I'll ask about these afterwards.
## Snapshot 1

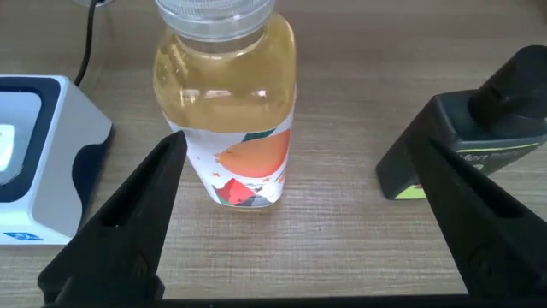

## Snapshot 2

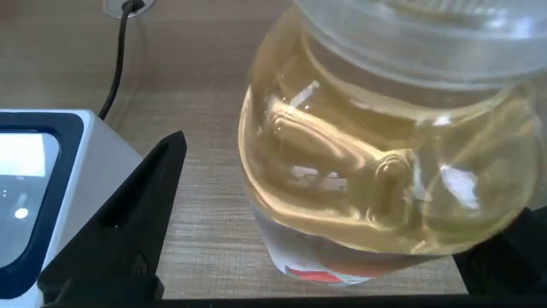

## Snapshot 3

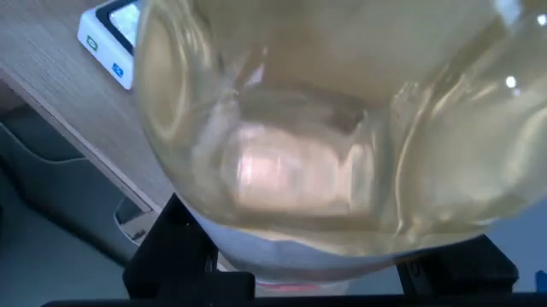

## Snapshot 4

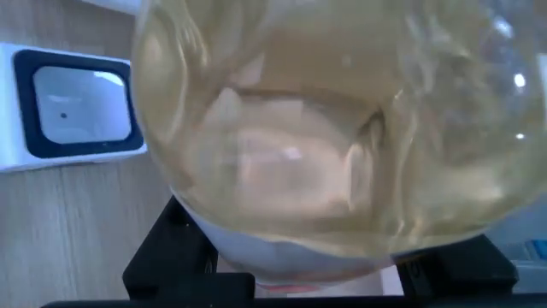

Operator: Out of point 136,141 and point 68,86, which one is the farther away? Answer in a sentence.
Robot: As for point 136,141 and point 68,86, the farther away is point 136,141.
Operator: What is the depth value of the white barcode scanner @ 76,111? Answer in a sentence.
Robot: The white barcode scanner @ 76,111 is at a depth of 27.1cm.
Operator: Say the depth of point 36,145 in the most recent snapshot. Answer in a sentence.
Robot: The distance between the lens and point 36,145 in the most recent snapshot is 24.3cm.
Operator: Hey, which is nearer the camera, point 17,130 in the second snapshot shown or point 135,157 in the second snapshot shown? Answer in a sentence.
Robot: Out of point 17,130 in the second snapshot shown and point 135,157 in the second snapshot shown, closest to the camera is point 17,130 in the second snapshot shown.
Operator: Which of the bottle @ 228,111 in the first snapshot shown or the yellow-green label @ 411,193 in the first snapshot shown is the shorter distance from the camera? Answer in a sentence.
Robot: Depth-wise, of the bottle @ 228,111 in the first snapshot shown and the yellow-green label @ 411,193 in the first snapshot shown, the nearer is the bottle.
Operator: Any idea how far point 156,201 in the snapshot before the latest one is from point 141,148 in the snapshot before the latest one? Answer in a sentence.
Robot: The 3D distance between point 156,201 in the snapshot before the latest one and point 141,148 in the snapshot before the latest one comes to 7.9cm.
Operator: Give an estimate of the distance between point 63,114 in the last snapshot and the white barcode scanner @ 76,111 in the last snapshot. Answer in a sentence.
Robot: distance from point 63,114 in the last snapshot to the white barcode scanner @ 76,111 in the last snapshot is roughly 1.1cm
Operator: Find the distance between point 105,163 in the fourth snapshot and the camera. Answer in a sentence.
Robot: Point 105,163 in the fourth snapshot is at a depth of 30.5cm.
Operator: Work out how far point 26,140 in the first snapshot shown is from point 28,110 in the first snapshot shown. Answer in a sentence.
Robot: The vector from point 26,140 in the first snapshot shown to point 28,110 in the first snapshot shown has a length of 2.3cm.
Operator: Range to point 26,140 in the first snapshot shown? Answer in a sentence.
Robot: Point 26,140 in the first snapshot shown has a depth from the camera of 18.8cm.
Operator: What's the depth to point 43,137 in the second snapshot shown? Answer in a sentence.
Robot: Point 43,137 in the second snapshot shown lies at roughly 15.1cm from the camera.
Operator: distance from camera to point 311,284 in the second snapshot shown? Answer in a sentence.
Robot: Point 311,284 in the second snapshot shown is at a depth of 16.9cm.
